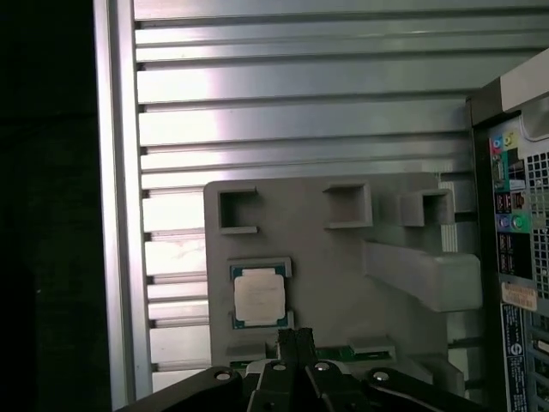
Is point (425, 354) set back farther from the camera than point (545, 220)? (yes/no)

yes

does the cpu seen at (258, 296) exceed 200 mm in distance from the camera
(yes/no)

yes

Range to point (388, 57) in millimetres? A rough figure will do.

323 mm

